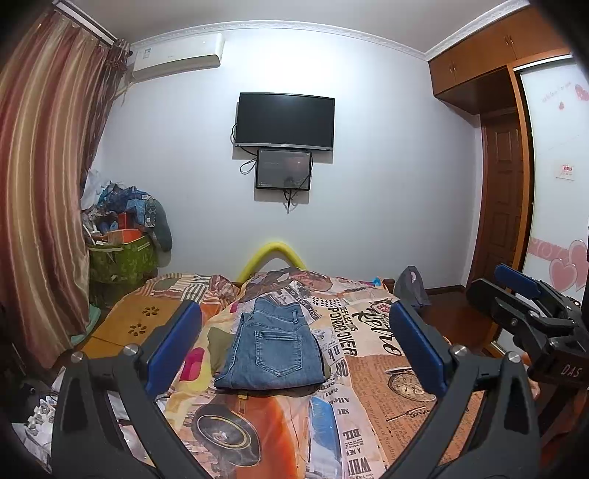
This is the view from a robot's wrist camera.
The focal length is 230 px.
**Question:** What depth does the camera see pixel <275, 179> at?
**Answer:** Roughly 160.4 centimetres.

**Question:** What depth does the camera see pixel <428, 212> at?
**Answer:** Roughly 186.6 centimetres.

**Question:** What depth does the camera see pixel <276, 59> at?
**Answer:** Roughly 145.0 centimetres.

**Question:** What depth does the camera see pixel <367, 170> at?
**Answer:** Roughly 172.8 centimetres.

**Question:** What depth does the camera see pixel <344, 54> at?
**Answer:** Roughly 148.2 centimetres.

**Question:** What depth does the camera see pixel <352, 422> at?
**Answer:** Roughly 29.5 centimetres.

